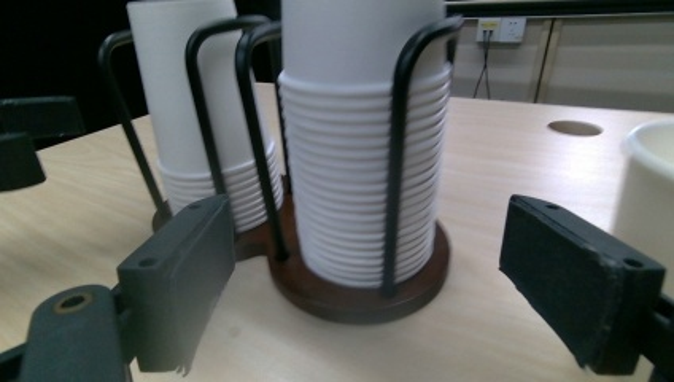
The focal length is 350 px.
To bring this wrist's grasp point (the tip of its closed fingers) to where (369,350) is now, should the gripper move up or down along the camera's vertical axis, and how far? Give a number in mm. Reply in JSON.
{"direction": "down", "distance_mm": 66}

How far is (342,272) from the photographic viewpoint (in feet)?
0.552

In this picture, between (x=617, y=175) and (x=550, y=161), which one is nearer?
(x=617, y=175)

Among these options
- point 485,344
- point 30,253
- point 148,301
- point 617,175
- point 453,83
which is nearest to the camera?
point 148,301

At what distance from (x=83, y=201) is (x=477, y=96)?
5.119 ft

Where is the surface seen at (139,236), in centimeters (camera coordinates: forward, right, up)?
(24.4, -14.0, -3.3)

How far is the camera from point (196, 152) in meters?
0.193

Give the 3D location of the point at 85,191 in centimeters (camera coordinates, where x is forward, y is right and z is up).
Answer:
(30.9, -22.6, -0.1)

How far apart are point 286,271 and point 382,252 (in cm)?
5.6

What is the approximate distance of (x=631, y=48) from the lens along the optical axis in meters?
1.218

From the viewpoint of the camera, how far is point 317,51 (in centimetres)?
12.4

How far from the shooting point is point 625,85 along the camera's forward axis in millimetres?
1270

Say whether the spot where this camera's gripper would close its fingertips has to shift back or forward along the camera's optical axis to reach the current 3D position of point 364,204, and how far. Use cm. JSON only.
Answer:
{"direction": "forward", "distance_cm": 3.4}

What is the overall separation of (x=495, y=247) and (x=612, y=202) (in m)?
0.108

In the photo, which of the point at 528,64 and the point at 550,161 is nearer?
the point at 550,161

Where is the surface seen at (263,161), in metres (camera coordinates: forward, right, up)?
(0.164, -0.035, 0.014)

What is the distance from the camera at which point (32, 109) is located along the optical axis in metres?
0.203

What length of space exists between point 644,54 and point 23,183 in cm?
168.4

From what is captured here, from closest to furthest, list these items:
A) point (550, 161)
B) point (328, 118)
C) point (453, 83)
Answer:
point (328, 118) → point (550, 161) → point (453, 83)

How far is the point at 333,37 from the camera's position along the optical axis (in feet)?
0.391

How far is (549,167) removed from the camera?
11.61 inches

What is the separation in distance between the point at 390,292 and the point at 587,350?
10.7cm

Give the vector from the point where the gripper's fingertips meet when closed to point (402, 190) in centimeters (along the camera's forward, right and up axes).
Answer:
(3.5, 1.9, 0.7)

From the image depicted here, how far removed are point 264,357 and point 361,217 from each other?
0.077 m

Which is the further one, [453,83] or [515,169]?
[453,83]

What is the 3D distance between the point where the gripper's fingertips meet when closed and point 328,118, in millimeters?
40

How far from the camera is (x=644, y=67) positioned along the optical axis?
4.010 ft
